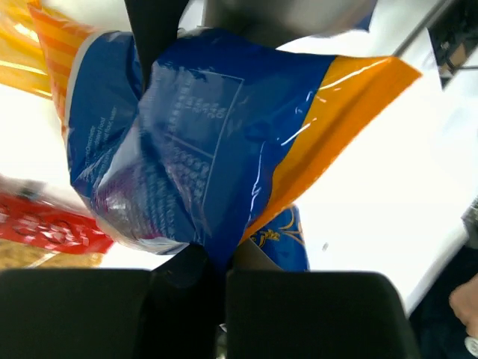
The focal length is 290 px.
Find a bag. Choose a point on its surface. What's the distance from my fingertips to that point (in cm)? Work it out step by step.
Where the fingertips would meet: pixel (227, 215), depth ≈ 14.9 cm
Bag: pixel (196, 160), depth ≈ 9.4 cm
Ahead = object depth − fingertip depth = 9.4 − 14.9 = -5.5 cm
Right of the fingertips ≈ -0.7 cm
Down from the fingertips ≈ -2.4 cm
Total distance = √(ahead² + right² + down²) = √((-5.5)² + (-0.7)² + (-2.4)²) = 6.0 cm
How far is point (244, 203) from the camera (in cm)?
8.5
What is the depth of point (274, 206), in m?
0.09
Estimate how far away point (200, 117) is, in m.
0.10
